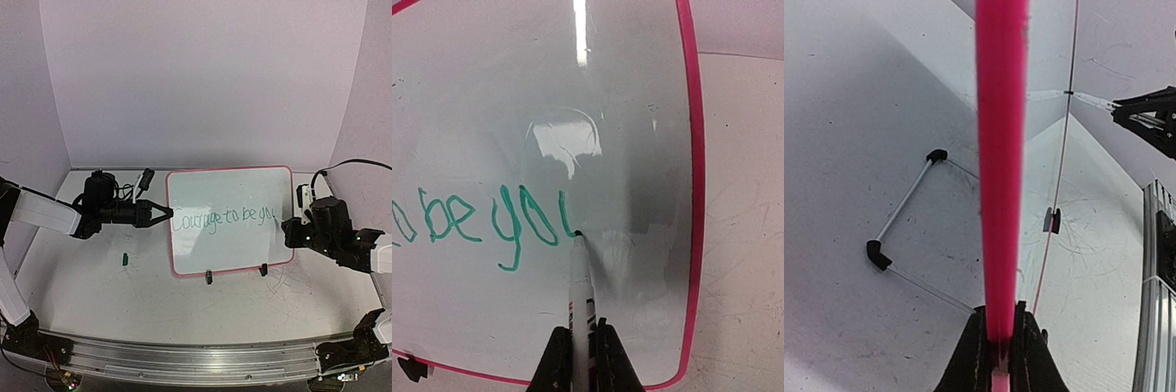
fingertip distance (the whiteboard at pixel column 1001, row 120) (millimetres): 74
